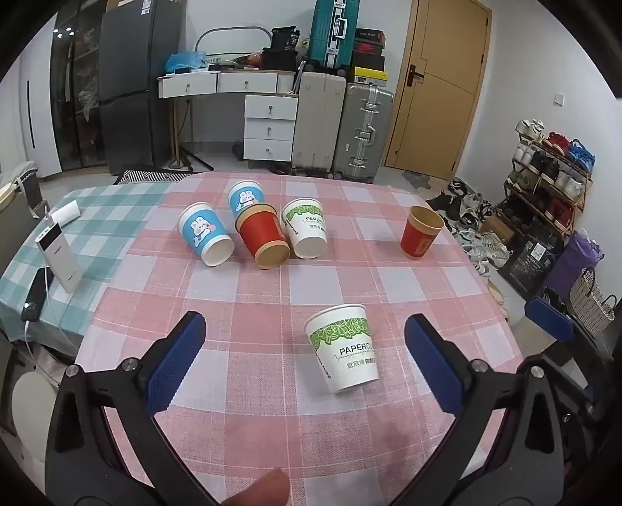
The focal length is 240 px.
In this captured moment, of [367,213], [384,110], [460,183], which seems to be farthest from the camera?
[460,183]

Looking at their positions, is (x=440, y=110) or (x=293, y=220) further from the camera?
(x=440, y=110)

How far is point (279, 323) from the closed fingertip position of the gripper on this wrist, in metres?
0.186

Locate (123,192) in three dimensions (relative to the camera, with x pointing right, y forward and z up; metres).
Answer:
(-0.650, 0.661, 0.188)

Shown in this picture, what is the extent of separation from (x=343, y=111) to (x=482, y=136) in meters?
1.752

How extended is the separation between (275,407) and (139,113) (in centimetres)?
195.9

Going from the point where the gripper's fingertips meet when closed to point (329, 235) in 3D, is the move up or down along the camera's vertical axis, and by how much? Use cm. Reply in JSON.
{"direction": "up", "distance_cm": 5.3}

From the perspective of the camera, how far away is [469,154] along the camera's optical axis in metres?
2.147

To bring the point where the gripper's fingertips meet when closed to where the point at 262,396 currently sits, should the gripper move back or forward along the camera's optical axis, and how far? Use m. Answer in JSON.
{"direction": "forward", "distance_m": 0.092}

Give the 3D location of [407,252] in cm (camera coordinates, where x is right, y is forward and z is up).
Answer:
(19.9, 43.6, -1.5)

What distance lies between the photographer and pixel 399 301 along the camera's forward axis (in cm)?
35.3

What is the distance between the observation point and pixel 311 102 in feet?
4.621

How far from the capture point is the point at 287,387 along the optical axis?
235 millimetres

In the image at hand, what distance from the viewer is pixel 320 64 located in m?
1.281

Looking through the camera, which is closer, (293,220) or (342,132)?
(293,220)

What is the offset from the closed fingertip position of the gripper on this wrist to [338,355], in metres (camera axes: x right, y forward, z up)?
(0.033, 0.088, -0.075)

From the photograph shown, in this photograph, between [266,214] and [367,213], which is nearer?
[266,214]

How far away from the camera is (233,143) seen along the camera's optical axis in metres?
2.014

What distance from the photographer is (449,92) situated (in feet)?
5.750

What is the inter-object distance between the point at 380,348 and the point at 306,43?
6.414 feet

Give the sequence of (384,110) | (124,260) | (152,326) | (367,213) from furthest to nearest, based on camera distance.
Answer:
(384,110) → (367,213) → (124,260) → (152,326)

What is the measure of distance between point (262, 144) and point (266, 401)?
5.493 ft

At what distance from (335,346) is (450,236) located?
0.472 meters

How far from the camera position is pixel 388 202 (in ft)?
1.991

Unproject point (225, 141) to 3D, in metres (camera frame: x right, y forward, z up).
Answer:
(-0.740, 1.994, 0.962)

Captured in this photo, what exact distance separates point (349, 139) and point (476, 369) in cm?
173.7

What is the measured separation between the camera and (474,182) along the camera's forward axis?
2.121 metres
